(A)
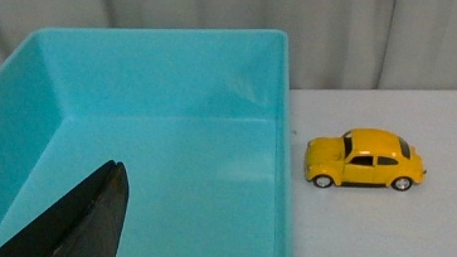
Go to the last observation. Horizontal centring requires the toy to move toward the left.
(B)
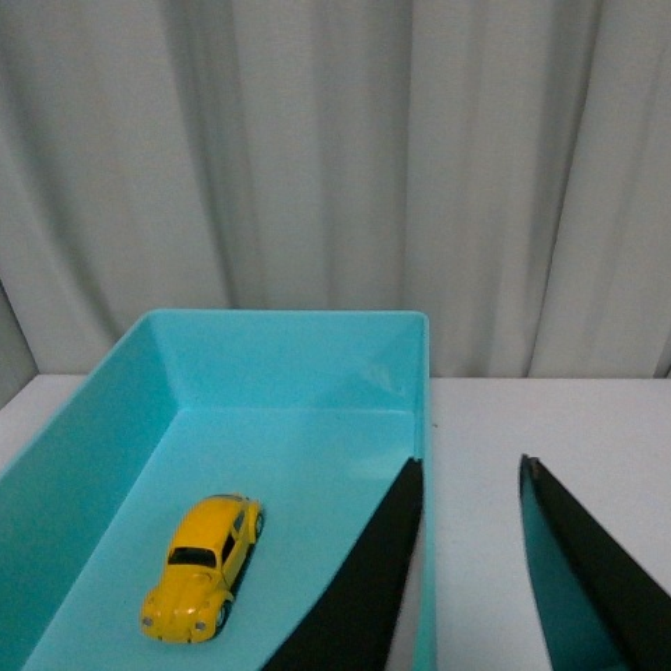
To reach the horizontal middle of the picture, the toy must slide right.
